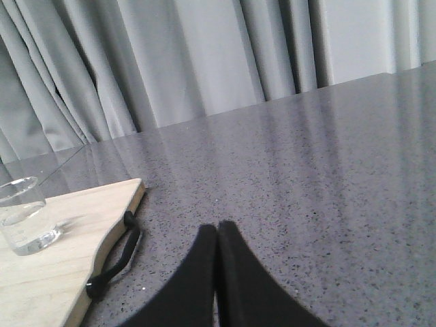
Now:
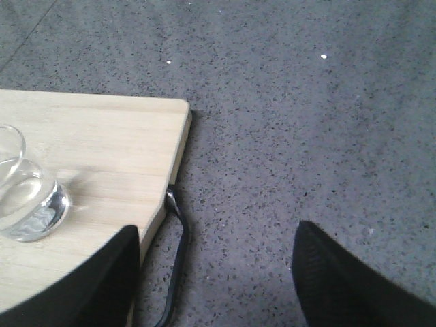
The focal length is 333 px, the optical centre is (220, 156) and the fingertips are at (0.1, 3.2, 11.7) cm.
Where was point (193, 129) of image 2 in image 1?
[147, 194]
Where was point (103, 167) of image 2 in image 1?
[86, 214]
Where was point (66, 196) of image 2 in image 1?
[58, 231]
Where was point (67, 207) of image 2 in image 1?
[58, 234]
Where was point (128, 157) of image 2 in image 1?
[101, 207]
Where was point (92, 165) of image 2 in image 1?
[79, 215]
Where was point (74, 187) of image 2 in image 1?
[65, 226]
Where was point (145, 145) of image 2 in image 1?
[112, 200]
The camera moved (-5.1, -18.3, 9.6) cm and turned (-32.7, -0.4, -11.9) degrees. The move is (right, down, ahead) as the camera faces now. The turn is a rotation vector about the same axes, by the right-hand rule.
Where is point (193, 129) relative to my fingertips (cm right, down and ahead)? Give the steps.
Same point in image 1: (147, 194)
Lens distortion: small
Corrected for the turn = (147, 194) rotated by (32.7, 0.4, 11.9) degrees = (156, -25)
Parallax in y = -25 − 129 = -154 px
Pixels from centre = -25 − 156 = -181 px
Depth = (focal length × move down − pixels from centre × move ahead) ÷ parallax = (333 × (-18.3) − (-181) × 9.6) ÷ (-154) = (-6093.9 − (-1737.6)) ÷ (-154) = -4356.3 ÷ (-154) = 28.3 cm
Right of the camera = (x − centre x) × depth ÷ focal length = (193 − 220) × 28.3 ÷ 333 = -2.3 cm
Down from the camera = (y − centre y) × depth ÷ focal length = (129 − 156) × 28.3 ÷ 333 = -2.3 cm
From the fingertips = (right, down, depth) − fingertips = (-2.3, -2.3, 28.3) − (0.1, 3.2, 11.7) = (-2.4, -5.5, 16.6) cm
Between the fingers? no
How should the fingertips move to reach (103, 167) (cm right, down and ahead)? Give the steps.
Same point in image 1: (86, 214)
Lens distortion: small
Corrected for the turn = (86, 214) rotated by (32.7, 0.4, 11.9) degrees = (88, -16)
Parallax in y = -16 − 167 = -183 px
Pixels from centre = -16 − 156 = -172 px
Depth = (focal length × move down − pixels from centre × move ahead) ÷ parallax = (333 × (-18.3) − (-172) × 9.6) ÷ (-183) = (-6093.9 − (-1651.2)) ÷ (-183) = -4442.7 ÷ (-183) = 24.3 cm
Right of the camera = (x − centre x) × depth ÷ focal length = (103 − 220) × 24.3 ÷ 333 = -8.5 cm
Down from the camera = (y − centre y) × depth ÷ focal length = (167 − 156) × 24.3 ÷ 333 = 0.8 cm
From the fingertips = (right, down, depth) − fingertips = (-8.5, 0.8, 24.3) − (0.1, 3.2, 11.7) = (-8.6, -2.4, 12.6) cm
Between the fingers? no
